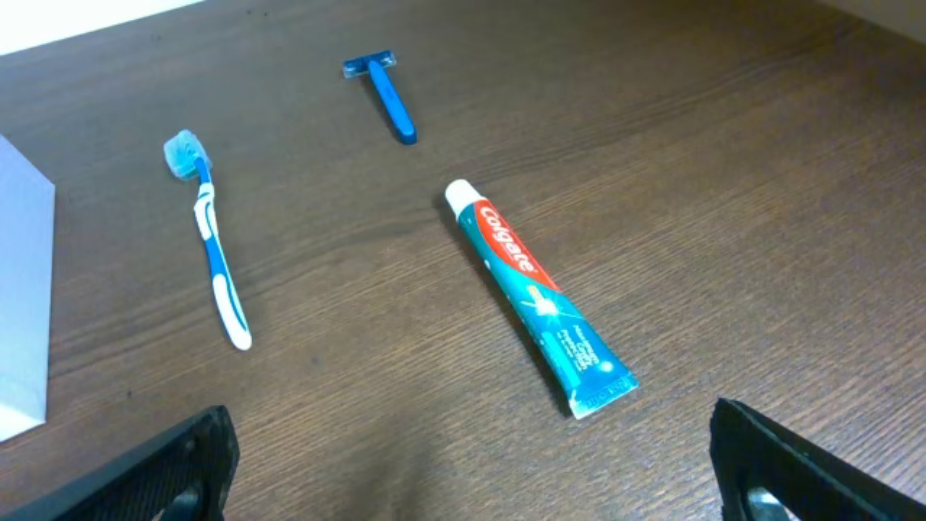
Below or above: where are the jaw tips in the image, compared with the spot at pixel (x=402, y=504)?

above

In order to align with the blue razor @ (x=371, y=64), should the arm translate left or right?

left

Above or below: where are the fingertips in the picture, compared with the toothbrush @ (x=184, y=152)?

below

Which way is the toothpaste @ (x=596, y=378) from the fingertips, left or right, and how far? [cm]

6 right

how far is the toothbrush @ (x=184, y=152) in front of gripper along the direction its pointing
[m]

0.24

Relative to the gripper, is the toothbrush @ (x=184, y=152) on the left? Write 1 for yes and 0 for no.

1

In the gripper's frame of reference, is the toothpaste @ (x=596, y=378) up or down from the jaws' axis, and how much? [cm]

6 down

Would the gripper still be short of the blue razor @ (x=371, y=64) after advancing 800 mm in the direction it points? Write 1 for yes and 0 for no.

0

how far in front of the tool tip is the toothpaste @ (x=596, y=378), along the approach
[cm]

9

